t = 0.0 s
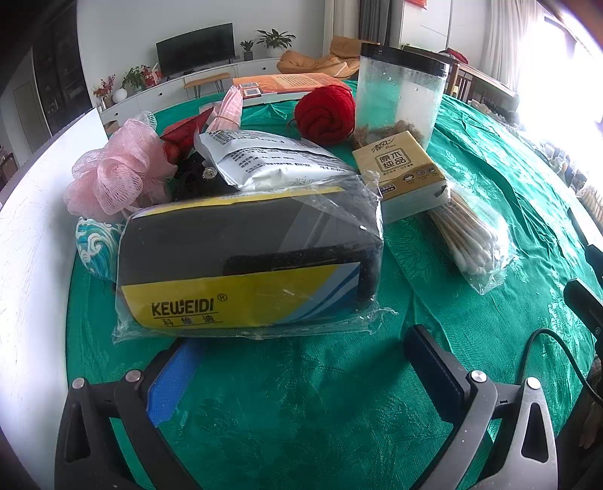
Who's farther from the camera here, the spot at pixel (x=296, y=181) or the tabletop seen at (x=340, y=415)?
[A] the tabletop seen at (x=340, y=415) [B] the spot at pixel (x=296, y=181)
[B]

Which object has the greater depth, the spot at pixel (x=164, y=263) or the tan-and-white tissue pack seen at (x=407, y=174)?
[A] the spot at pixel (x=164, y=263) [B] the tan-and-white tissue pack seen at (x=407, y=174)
[B]

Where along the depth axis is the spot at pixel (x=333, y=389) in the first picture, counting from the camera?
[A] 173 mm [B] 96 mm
[B]

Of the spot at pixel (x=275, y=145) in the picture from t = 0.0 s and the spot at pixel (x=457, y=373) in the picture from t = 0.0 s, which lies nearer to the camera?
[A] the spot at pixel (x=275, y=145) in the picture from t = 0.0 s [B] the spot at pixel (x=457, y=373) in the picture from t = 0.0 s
[B]

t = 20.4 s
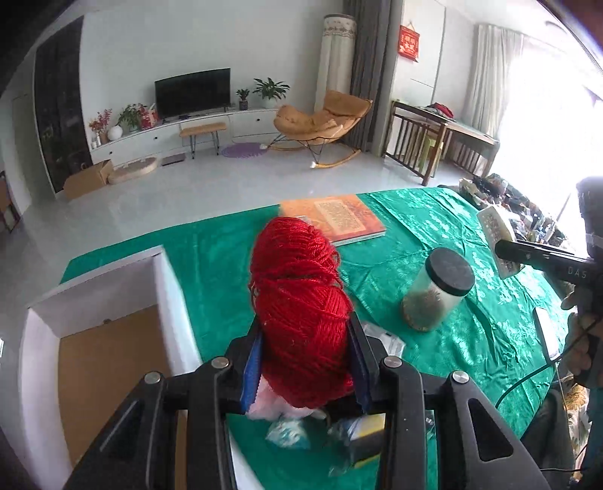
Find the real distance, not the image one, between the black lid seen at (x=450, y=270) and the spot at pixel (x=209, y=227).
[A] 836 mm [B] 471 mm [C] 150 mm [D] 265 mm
[B]

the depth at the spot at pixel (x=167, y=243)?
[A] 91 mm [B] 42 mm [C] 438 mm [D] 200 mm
[C]

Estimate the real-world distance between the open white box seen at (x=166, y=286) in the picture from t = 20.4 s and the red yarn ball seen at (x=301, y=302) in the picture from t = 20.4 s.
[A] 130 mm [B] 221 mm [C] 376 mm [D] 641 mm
[B]

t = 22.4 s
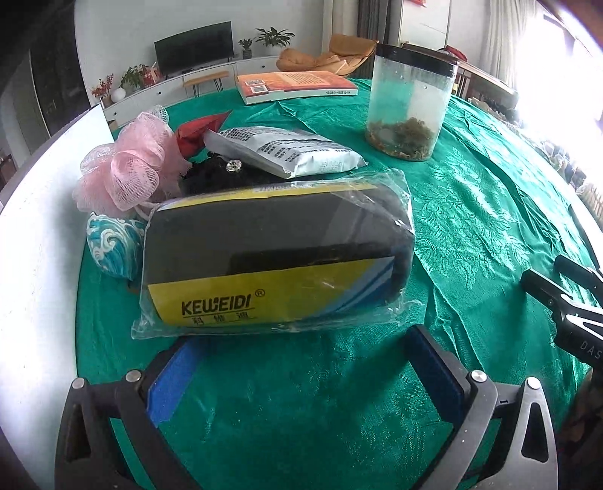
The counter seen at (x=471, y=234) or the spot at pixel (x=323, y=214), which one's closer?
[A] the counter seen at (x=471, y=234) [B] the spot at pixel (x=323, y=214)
[B]

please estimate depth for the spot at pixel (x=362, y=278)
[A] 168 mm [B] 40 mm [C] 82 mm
[C]

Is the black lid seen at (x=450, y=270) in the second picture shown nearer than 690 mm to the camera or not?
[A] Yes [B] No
[A]

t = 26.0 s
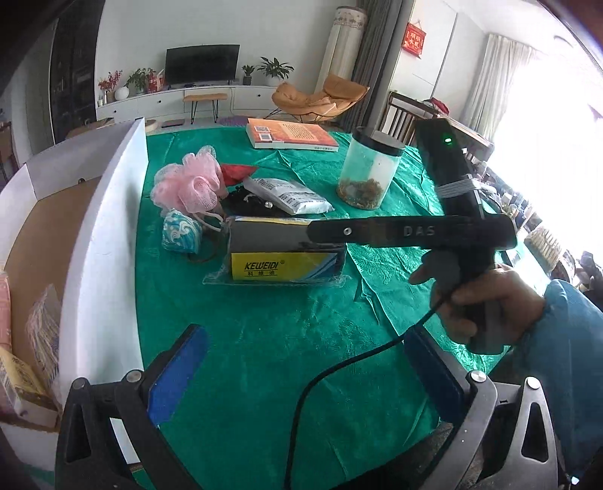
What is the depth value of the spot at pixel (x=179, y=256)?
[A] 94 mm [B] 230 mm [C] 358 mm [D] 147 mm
[B]

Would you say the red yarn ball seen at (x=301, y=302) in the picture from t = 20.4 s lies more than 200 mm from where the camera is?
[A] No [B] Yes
[A]

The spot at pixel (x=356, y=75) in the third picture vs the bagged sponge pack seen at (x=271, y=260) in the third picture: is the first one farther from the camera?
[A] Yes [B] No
[A]

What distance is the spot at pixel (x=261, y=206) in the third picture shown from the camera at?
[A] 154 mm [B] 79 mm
[B]

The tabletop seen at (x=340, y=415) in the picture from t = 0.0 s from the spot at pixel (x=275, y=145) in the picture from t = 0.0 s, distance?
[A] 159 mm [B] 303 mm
[A]

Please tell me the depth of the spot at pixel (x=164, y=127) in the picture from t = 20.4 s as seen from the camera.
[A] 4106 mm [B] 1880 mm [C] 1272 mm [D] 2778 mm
[B]

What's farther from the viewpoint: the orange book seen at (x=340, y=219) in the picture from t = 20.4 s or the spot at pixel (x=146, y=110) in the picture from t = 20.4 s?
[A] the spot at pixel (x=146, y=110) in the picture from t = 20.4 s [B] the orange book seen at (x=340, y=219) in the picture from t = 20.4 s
[A]

